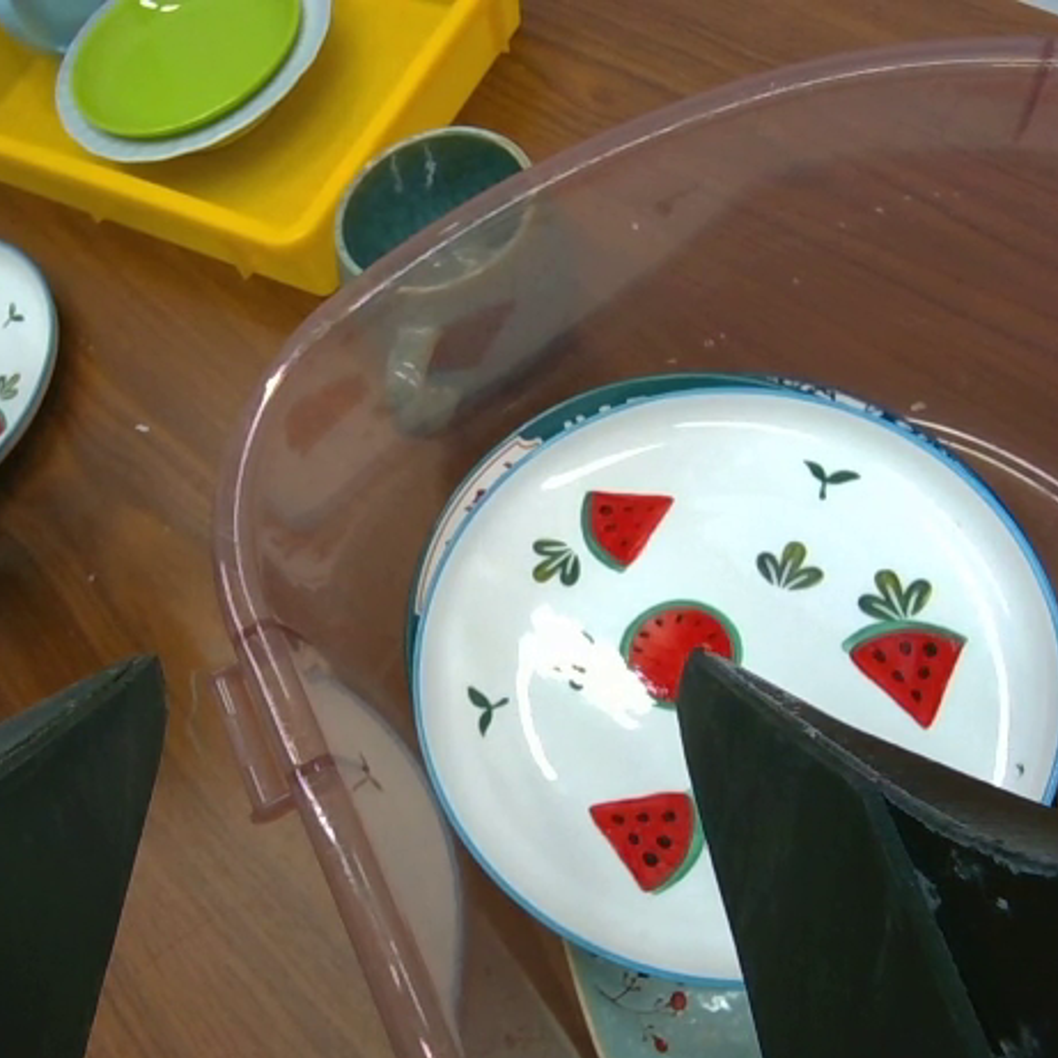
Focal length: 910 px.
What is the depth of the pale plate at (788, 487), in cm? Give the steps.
True size: about 20.4 cm
Edge pixels: (453, 823), (994, 503)
Size in the image = sqrt((994 - 453)^2 + (823 - 503)^2) = 629 px
Depth = focal length * true size / size in the image = 910 * 20.4 / 629 = 29.5 cm
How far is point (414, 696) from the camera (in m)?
0.327
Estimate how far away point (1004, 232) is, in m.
0.295
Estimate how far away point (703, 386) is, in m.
0.342
